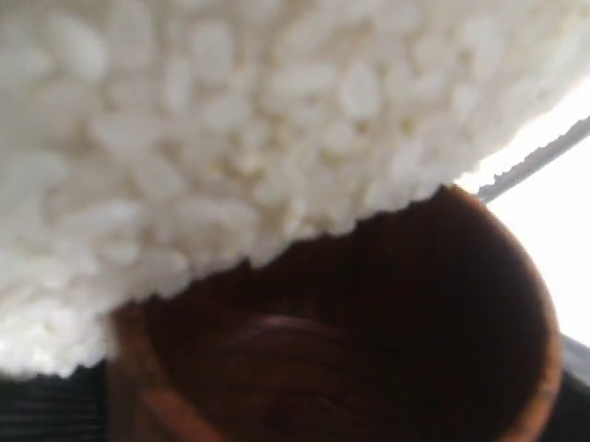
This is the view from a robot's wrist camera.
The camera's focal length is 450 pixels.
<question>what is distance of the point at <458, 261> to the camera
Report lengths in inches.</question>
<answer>roughly 4.1 in</answer>
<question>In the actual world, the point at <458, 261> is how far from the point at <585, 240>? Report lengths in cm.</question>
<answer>roughly 39.3 cm</answer>
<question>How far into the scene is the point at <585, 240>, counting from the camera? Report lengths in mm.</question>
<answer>roughly 421 mm</answer>
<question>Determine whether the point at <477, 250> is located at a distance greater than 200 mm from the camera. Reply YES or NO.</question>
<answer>NO</answer>
